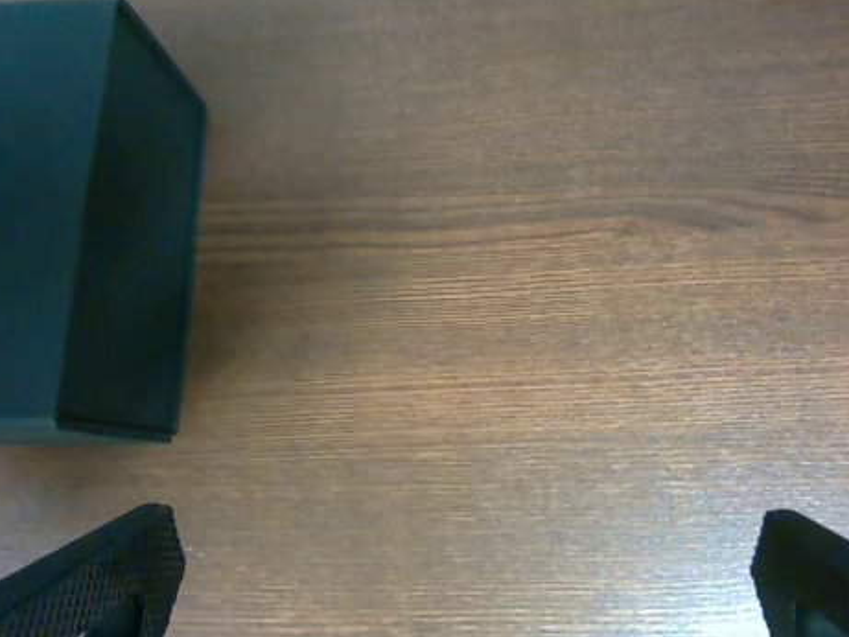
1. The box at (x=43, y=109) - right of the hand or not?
no
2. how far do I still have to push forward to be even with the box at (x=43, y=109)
18.0 cm
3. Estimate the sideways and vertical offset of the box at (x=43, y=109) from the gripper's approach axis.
17.2 cm left / 4.9 cm up
